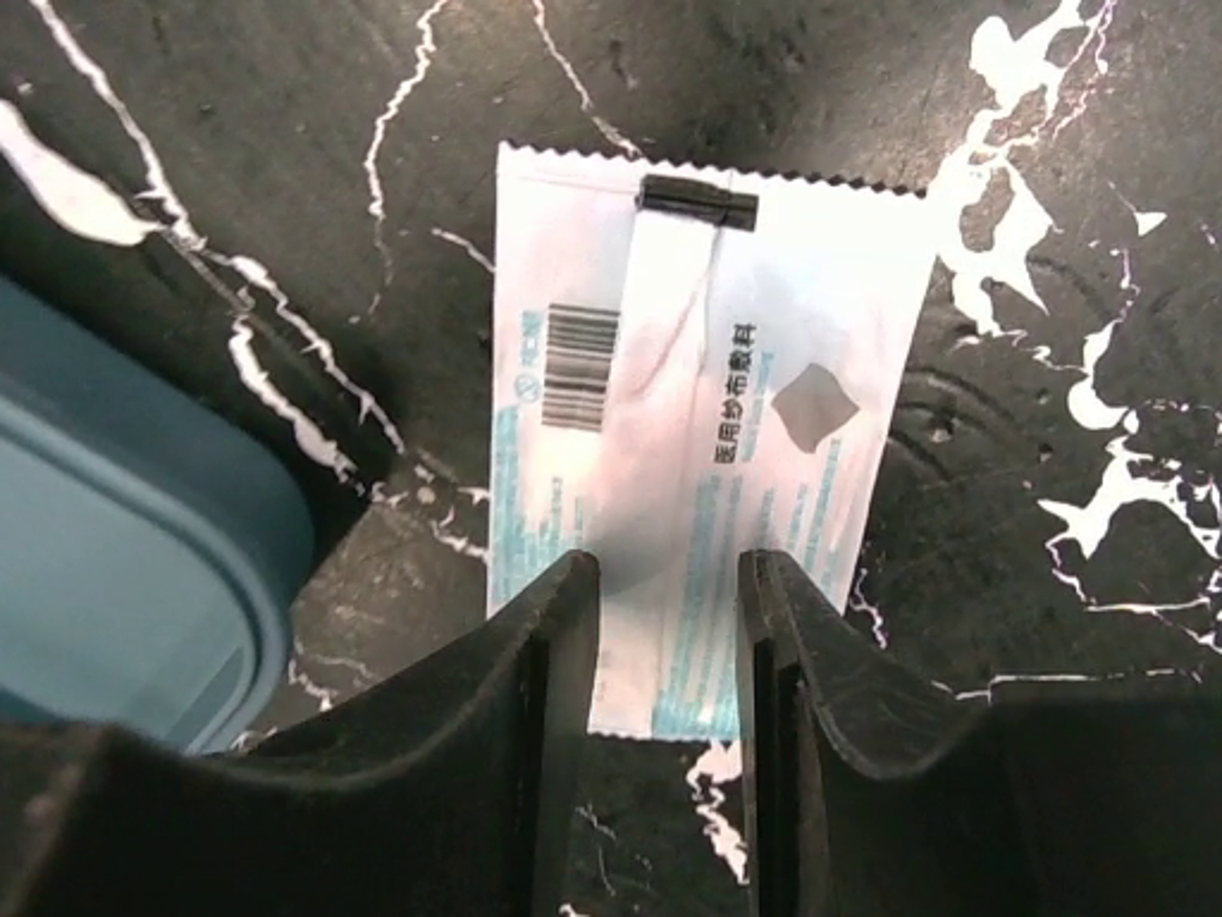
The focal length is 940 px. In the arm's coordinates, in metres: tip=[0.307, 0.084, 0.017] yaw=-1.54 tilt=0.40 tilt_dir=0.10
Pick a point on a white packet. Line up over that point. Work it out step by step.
White packet: pixel (612, 452)
Where the gripper would land: (667, 560)
Error right in the picture ≈ -0.007 m
Error up in the picture ≈ 0.019 m
Picture right, in the arm's axes = (cos(yaw), sin(yaw)) = (cos(-1.54), sin(-1.54)) = (0.031, -1.000)
Picture up, in the arm's axes = (-sin(yaw), cos(yaw)) = (1.000, 0.031)
Move = error right * picture right + error up * picture up = -0.007 * (0.031, -1.000) + 0.019 * (1.000, 0.031) = (0.019, 0.008) m
New position = tip + move = (0.307, 0.084) + (0.019, 0.008) = (0.326, 0.092) m
Distance to move = sqrt(0.019^2 + 0.008^2) = 0.021 m
Lined up before moving (within 0.02 m)? 0.021 >= 0.02, so no
